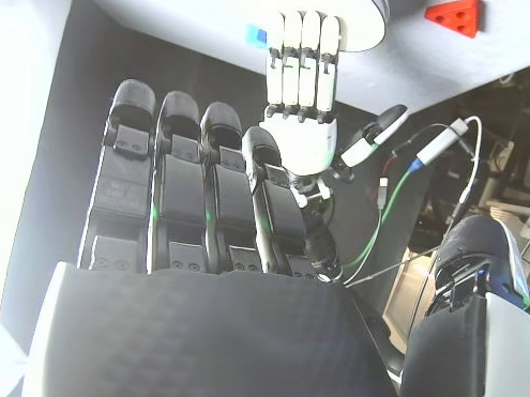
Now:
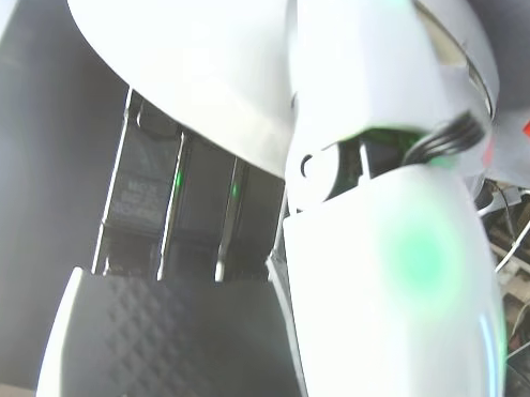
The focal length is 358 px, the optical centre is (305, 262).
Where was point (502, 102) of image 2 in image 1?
[403, 2]
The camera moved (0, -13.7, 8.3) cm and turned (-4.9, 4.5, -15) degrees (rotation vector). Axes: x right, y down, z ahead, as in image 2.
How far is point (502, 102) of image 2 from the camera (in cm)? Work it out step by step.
Same point in image 1: (403, 2)
Lens distortion: too large to triangulate
Depth ≈ 23.5 cm
